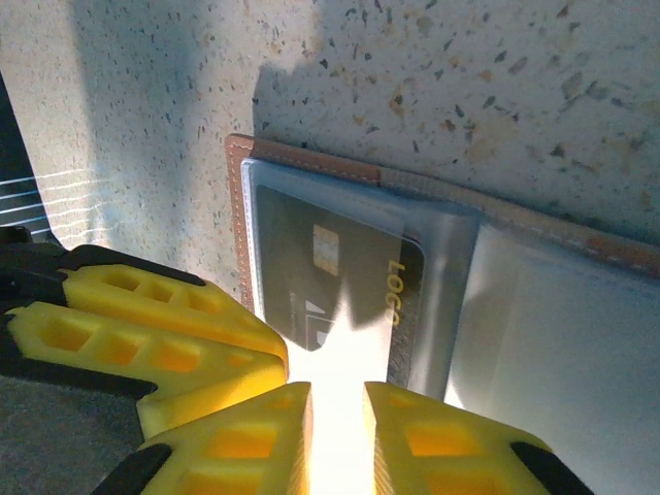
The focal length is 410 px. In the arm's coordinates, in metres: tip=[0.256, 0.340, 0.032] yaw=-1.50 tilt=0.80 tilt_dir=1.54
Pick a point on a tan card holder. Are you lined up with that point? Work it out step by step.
Tan card holder: at (310, 161)
Where the gripper would land if lowered straight down: (367, 380)
Offset right in the image ~ -0.029 m
Offset up in the image ~ 0.049 m
Image right, in the arm's axes = (cos(yaw), sin(yaw)) = (cos(-1.50), sin(-1.50)) = (0.071, -0.997)
Image up, in the arm's axes = (-sin(yaw), cos(yaw)) = (0.997, 0.071)
Move = offset right * image right + offset up * image up = -0.029 * (0.071, -0.997) + 0.049 * (0.997, 0.071) = (0.047, 0.032) m
Target = tip + move = (0.256, 0.340) + (0.047, 0.032) = (0.303, 0.372) m
Distance to move = sqrt(0.047**2 + 0.032**2) = 0.057 m
Lined up (within 0.02 m)? 0.057 >= 0.02, so no
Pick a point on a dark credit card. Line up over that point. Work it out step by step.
Dark credit card: at (330, 272)
Where the gripper would land if lowered straight down: (367, 380)
Offset right in the image ~ -0.011 m
Offset up in the image ~ 0.026 m
Image right, in the arm's axes = (cos(yaw), sin(yaw)) = (cos(-1.50), sin(-1.50)) = (0.071, -0.997)
Image up, in the arm's axes = (-sin(yaw), cos(yaw)) = (0.997, 0.071)
Move = offset right * image right + offset up * image up = -0.011 * (0.071, -0.997) + 0.026 * (0.997, 0.071) = (0.025, 0.013) m
Target = tip + move = (0.256, 0.340) + (0.025, 0.013) = (0.281, 0.353) m
Distance to move = sqrt(0.025**2 + 0.013**2) = 0.028 m
Lined up already (within 0.02 m)? 0.028 >= 0.02, so no
